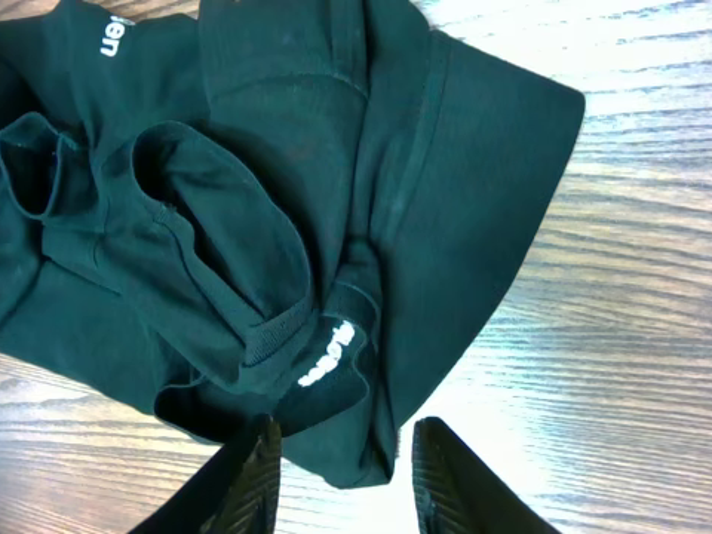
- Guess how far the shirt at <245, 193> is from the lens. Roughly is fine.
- It's about 21 cm away.
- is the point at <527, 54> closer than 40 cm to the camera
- yes
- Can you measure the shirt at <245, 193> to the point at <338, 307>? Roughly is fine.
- ~7 cm
